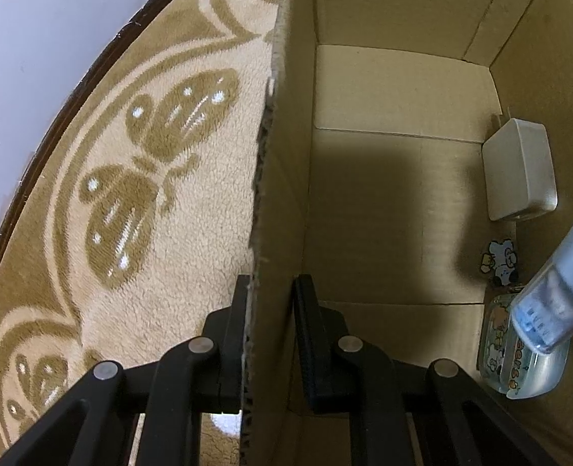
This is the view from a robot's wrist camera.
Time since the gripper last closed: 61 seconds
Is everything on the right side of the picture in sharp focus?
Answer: No, the blue and white object at the right edge looks blurry.
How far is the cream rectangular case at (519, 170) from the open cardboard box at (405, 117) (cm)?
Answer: 7.8
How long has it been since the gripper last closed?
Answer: It has been 61 seconds since the gripper last closed.
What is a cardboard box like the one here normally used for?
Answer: It is normally used for storing or shipping things.
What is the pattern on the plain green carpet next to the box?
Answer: The carpet is not plain green; it is beige with brown patterned shapes.
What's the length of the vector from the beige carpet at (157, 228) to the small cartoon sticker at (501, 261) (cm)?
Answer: 22.5
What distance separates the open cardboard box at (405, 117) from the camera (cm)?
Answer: 17.2
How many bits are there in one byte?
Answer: Eight bits
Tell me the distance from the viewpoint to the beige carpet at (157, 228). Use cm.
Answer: 20.8
